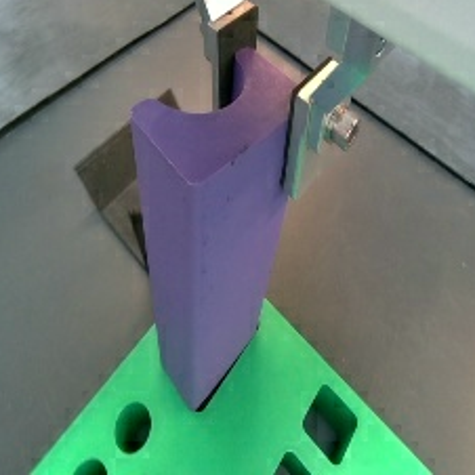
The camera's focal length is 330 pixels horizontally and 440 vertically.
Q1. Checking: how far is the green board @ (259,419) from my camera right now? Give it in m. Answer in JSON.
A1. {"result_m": 0.205}

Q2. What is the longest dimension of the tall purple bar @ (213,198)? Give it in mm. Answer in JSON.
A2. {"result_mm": 140}

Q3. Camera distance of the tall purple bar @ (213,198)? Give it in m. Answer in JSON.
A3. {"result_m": 0.114}

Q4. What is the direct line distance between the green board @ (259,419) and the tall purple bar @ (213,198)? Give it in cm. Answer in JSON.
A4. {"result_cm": 13.8}

